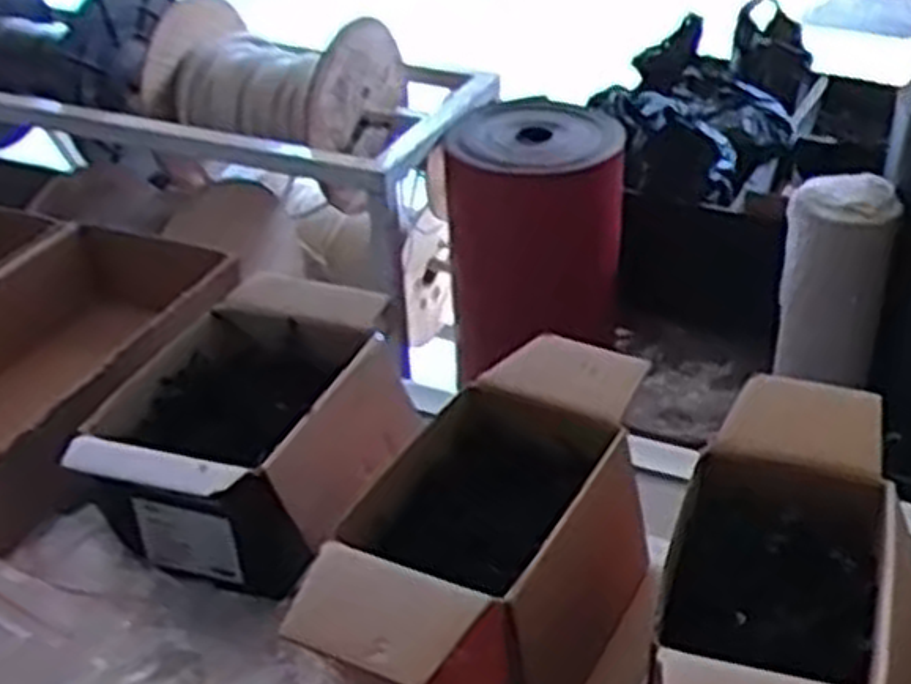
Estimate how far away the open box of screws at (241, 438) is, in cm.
57.0
